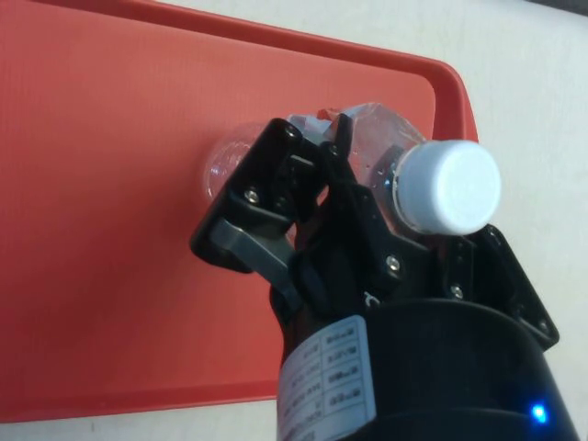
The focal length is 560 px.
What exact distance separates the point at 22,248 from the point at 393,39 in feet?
0.98

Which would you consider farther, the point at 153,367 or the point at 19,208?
the point at 153,367

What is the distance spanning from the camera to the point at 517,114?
0.49 metres

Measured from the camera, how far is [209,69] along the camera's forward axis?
37.2 centimetres

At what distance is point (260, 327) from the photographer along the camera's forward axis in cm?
40.7

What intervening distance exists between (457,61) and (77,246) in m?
0.32

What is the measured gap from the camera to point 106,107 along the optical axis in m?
0.35

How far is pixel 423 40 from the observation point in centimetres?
43.9

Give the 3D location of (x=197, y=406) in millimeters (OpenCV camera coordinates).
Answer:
(-68, 121, 386)

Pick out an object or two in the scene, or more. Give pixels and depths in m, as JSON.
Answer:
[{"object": "tray", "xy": [100, 185], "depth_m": 0.352}, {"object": "white cap", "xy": [450, 188], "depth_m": 0.184}]

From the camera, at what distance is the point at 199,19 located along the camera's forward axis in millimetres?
361

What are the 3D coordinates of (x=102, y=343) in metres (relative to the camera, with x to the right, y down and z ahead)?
(-0.125, 0.073, 0.363)

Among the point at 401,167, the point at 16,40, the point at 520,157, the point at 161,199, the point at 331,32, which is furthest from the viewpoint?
the point at 520,157

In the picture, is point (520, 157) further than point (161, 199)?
Yes

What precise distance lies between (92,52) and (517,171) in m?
0.36

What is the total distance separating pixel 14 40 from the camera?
325 millimetres

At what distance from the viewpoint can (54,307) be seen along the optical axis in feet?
1.14

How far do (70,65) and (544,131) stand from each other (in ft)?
1.28
